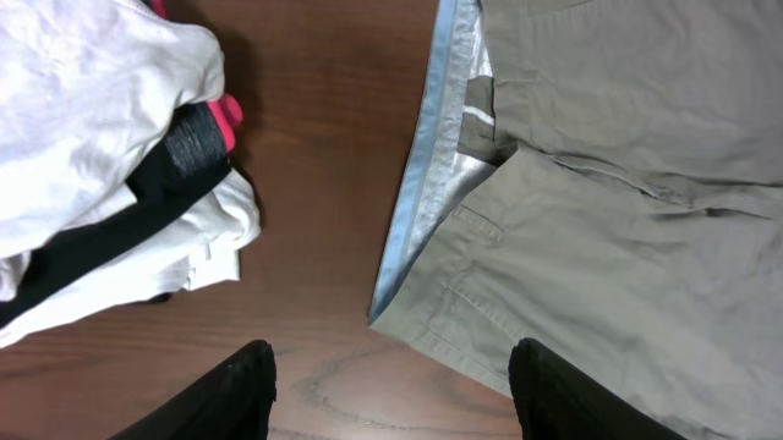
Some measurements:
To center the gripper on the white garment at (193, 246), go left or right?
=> Left
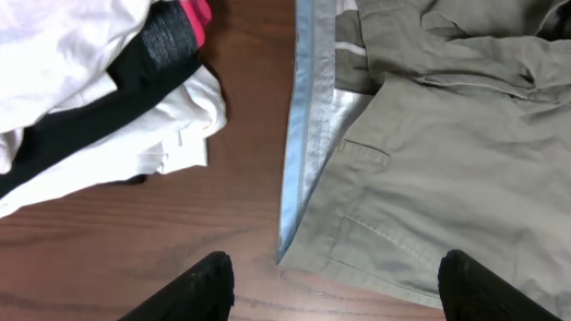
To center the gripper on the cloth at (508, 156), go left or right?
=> Right
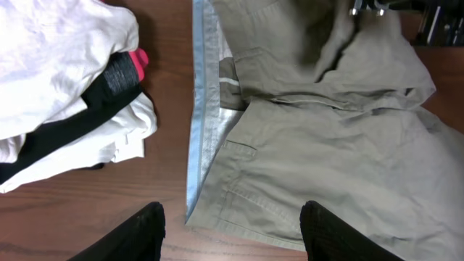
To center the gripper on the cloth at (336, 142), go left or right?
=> Right
